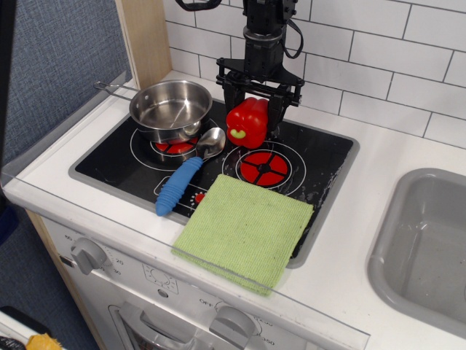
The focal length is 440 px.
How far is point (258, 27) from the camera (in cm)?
43.8
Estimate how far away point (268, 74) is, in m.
0.47
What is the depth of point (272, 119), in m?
0.49
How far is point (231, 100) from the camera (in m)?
0.51
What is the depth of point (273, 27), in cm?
43.4
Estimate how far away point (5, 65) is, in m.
0.16
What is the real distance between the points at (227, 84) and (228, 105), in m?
0.03
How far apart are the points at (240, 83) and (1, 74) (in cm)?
35.4
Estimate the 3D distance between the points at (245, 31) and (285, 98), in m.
0.08
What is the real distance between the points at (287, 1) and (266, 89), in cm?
9.8
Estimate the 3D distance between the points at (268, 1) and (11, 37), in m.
0.31
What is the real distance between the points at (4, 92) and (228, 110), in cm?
36.4
